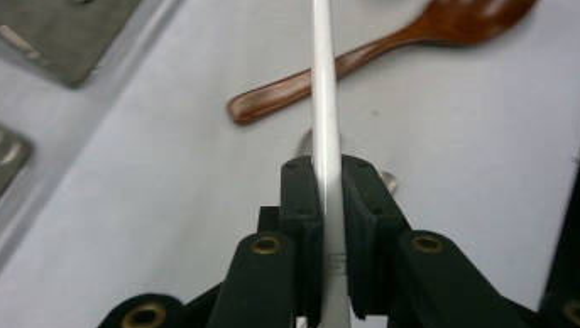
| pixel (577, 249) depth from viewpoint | 18.1 cm. |
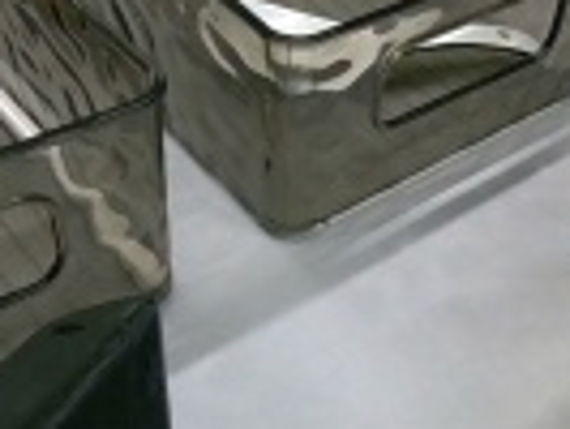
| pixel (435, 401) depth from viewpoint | 26.1 cm. |
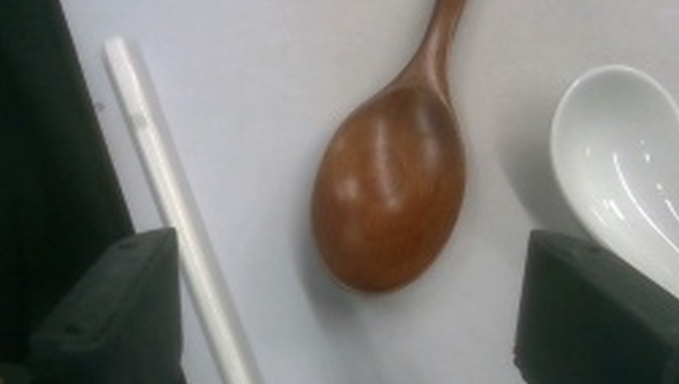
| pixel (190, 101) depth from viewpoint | 18.7 cm. |
